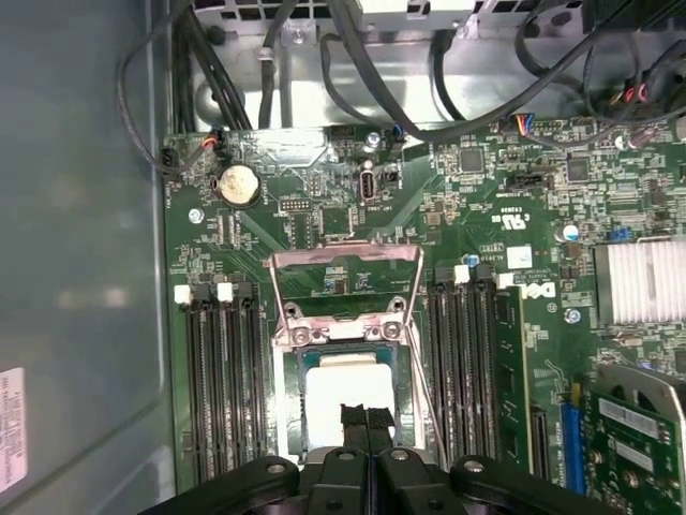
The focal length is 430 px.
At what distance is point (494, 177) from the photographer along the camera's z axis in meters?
0.228

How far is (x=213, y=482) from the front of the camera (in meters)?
0.095

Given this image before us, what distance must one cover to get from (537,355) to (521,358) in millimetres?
40

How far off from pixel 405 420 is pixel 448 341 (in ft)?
0.153

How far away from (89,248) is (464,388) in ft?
0.605

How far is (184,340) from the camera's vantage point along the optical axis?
21.8cm

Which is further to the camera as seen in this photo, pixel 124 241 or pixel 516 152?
pixel 516 152

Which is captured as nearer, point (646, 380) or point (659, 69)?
point (646, 380)

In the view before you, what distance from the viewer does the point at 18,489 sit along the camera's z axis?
11.5 centimetres

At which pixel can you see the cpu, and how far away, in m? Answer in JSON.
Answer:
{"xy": [345, 396], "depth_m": 0.210}

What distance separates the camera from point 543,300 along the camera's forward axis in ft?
0.744

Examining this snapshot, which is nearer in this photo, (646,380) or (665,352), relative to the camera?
(646,380)

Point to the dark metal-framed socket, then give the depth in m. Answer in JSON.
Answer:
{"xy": [300, 399], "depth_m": 0.219}

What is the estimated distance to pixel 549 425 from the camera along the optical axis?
224 mm

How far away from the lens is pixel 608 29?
0.185m

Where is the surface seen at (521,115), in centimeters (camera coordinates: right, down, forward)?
(9.0, -7.4, 21.1)

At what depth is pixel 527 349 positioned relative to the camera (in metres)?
0.226

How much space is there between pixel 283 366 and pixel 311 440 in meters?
0.039

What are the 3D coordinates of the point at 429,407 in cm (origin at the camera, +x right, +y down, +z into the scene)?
(4.5, 7.5, 22.1)
